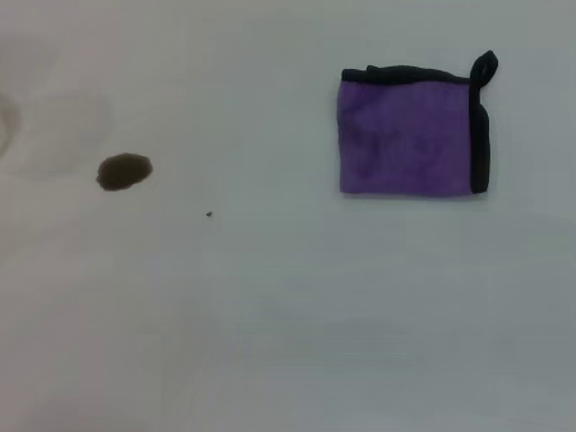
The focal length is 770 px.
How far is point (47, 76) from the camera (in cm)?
66.1
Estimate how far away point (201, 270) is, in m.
0.56
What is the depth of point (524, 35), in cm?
65.4
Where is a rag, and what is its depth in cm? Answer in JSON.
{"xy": [410, 133], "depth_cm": 60.4}
